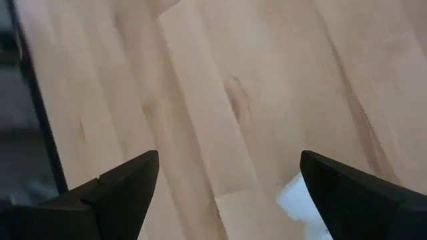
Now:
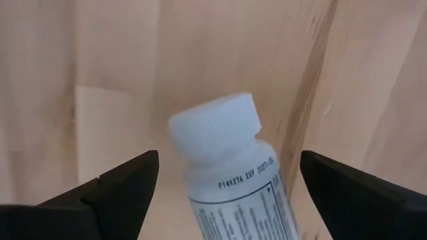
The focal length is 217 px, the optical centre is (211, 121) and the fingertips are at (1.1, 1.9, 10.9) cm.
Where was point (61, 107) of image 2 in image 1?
[210, 215]
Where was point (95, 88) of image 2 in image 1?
[225, 194]
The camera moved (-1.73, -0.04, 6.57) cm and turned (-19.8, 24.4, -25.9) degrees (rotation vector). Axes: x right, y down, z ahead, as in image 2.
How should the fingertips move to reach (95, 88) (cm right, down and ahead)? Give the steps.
Match in image 1: (225, 194)
Lens distortion: small
Without the rotation = (225, 194) rotated by (19.8, -24.4, 25.9) degrees = (115, 98)
Disparity in x = 115 - 95 = 20 px
Pixels from centre = 115 - 211 = -96 px
Depth = (focal length · move right - pixels from centre · move ahead) / disparity = (217 · (-1.73) - (-96) · 6.57) / 20 = (-375.41 - (-630.72)) / 20 = 255.31 / 20 = 12.8 cm
Right of the camera = (x - centre x) · depth / focal length = (95 - 211) · 12.8 / 217 = -6.8 cm
Down from the camera = (y - centre y) · depth / focal length = (88 - 121) · 12.8 / 217 = -1.9 cm
From the fingertips = (right, down, depth) - fingertips = (-6.8, -1.9, 12.8) - (1.1, 1.9, 10.9) = (-7.9, -3.8, 1.9) cm
Between the fingers? no
